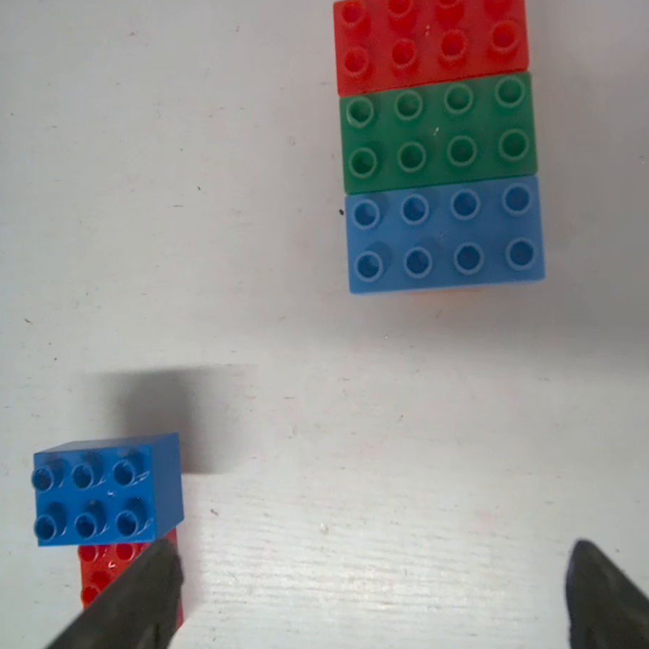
1. Would tapping the blue brick located at (446,234) from the right move it closer to the middle of the image?
yes
2. In a y-up frame laid over the photo, is the y component of the offset vector from the green brick located at (436,130) toward the red brick located at (428,30) negative or positive?
positive
3. In a Cartesian frame with y pointing up over the image, would subtracting the y of the blue brick located at (446,234) from the y of the red brick located at (428,30) give a positive or negative number?
positive
